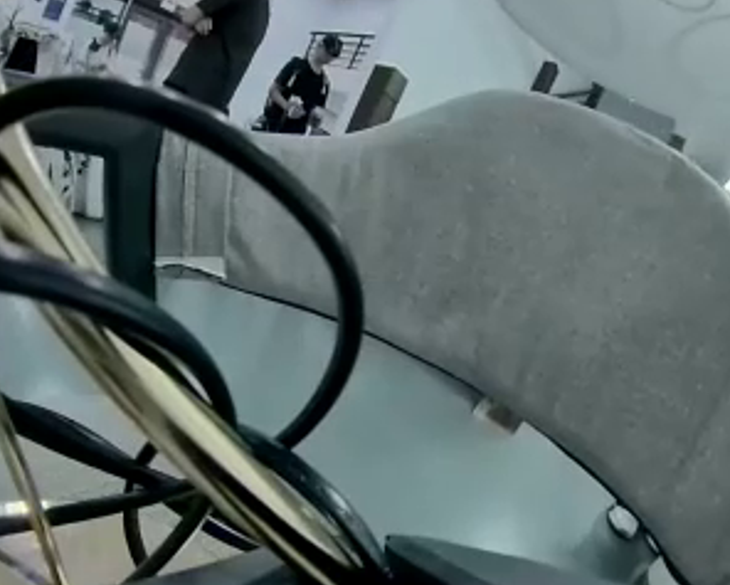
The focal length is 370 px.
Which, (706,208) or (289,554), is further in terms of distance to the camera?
(706,208)

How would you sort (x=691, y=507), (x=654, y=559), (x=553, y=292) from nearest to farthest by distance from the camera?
(x=691, y=507)
(x=553, y=292)
(x=654, y=559)

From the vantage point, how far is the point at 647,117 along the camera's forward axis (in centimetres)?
374.4

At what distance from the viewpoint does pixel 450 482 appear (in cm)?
107.3

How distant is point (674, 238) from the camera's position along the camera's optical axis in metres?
0.234

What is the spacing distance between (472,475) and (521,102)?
1.153 m

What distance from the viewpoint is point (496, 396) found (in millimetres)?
288

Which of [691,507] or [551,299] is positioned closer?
[691,507]

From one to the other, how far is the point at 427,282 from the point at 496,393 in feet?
0.352

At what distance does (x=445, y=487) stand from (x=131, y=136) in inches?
45.88

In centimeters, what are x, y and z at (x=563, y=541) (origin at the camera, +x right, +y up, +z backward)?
(63.2, -76.4, -92.4)

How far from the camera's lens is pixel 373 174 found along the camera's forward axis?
298 millimetres

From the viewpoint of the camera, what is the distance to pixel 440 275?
0.974 ft

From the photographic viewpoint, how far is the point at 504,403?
28.5cm

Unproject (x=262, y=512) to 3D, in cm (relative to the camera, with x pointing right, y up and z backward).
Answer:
(-2.3, -4.7, -7.0)

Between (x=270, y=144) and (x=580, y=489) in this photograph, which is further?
(x=580, y=489)

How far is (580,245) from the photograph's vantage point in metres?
0.263

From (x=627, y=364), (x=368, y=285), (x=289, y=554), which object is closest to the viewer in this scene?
(x=289, y=554)

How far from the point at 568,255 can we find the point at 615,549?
1.300m

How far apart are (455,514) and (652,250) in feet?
3.213

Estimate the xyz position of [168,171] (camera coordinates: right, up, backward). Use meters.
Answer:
(-0.130, 0.084, -0.235)

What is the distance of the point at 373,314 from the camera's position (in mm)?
314

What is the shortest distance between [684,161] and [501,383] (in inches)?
9.62
